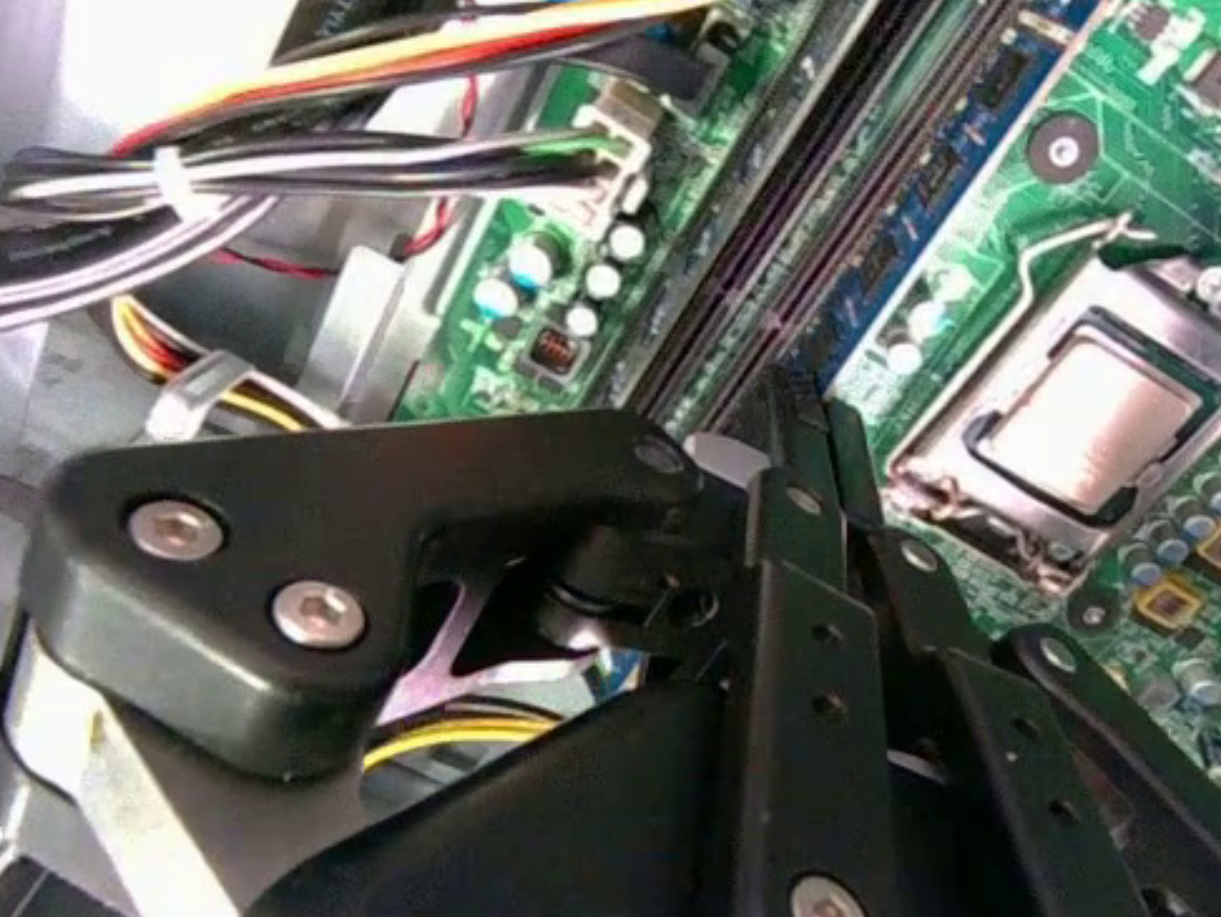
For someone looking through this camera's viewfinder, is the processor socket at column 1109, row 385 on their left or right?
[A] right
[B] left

[A] right

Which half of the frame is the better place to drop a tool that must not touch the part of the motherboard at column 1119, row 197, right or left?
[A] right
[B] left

[B] left

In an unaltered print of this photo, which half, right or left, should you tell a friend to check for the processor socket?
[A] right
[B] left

[A] right

